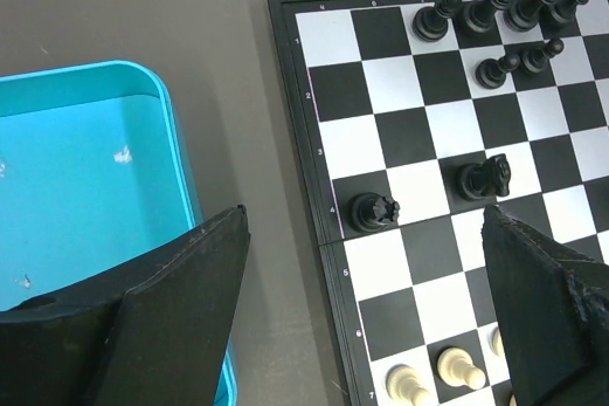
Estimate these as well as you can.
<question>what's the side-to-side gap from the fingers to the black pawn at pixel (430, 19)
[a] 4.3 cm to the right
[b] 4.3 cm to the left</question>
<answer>a</answer>
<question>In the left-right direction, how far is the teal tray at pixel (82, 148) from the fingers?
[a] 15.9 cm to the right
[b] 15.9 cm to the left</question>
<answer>b</answer>
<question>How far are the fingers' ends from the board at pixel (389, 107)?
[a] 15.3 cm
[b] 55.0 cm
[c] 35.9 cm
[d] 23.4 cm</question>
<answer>a</answer>
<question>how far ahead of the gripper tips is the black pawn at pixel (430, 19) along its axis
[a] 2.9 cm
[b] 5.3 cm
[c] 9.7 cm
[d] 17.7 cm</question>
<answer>d</answer>
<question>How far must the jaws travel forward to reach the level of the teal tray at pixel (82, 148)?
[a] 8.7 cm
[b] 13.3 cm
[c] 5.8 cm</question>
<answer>a</answer>
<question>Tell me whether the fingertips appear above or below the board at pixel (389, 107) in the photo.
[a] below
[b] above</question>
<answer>a</answer>
